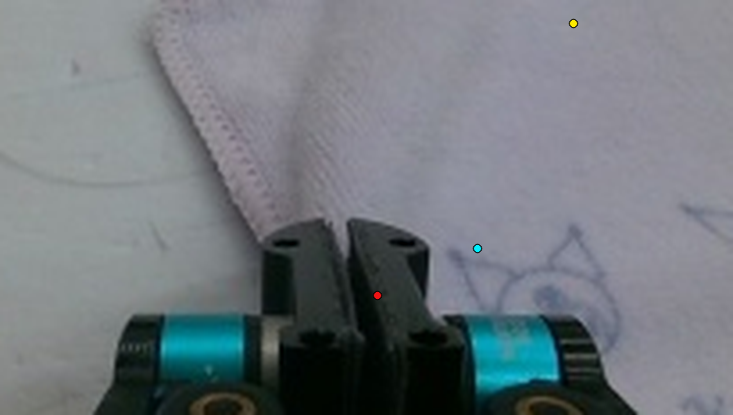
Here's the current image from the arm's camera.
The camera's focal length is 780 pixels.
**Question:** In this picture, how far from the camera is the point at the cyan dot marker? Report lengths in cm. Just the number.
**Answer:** 13.3

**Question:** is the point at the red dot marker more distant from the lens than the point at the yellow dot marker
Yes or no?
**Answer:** No.

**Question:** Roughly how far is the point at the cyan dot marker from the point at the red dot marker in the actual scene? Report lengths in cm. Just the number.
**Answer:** 4.9

